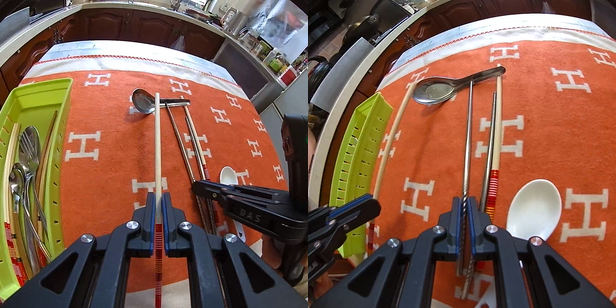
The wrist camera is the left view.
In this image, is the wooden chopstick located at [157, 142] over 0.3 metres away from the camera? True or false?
False.
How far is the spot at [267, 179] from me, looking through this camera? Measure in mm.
253 millimetres.
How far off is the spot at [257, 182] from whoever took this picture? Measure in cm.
23.7 centimetres.
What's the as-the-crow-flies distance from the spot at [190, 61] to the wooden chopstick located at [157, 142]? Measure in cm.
40.9 centimetres.
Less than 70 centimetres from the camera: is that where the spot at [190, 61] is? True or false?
True.
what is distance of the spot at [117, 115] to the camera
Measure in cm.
21.5 centimetres.
